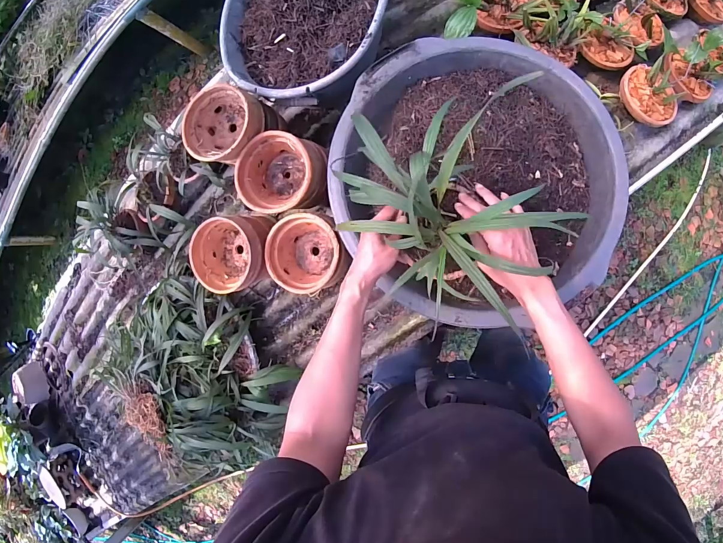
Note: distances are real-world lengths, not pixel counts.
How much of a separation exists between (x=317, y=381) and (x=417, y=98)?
21.01 inches

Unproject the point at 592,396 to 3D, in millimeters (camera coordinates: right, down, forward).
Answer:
(279, 150, 367)

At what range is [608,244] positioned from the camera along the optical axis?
0.533 metres

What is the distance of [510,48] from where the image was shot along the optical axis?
552mm

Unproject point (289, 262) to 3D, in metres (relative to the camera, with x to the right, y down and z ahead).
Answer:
(-0.145, -0.019, 0.740)

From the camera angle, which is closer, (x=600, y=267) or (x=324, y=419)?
(x=324, y=419)

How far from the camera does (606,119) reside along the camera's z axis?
51.3 cm

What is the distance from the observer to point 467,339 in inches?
53.75

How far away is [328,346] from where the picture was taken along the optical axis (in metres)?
0.482

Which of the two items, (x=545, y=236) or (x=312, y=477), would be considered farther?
(x=545, y=236)

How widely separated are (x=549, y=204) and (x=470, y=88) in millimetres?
271

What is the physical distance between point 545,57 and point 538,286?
17.36 inches

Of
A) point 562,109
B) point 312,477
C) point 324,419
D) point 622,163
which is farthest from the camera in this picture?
point 562,109

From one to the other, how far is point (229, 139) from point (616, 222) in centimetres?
75.1

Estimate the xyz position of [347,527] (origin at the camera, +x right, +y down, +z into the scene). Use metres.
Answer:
(-0.016, 0.187, 0.226)

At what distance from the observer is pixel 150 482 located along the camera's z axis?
1.131 m

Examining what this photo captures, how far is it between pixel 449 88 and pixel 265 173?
1.326 ft

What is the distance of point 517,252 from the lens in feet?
1.522

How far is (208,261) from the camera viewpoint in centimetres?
73.5

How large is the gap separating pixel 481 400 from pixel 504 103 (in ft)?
1.764

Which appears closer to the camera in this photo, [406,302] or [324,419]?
[324,419]

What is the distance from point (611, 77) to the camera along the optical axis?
66.0 centimetres

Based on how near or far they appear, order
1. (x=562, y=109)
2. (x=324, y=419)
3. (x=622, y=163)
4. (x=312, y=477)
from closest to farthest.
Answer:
(x=312, y=477) < (x=324, y=419) < (x=622, y=163) < (x=562, y=109)
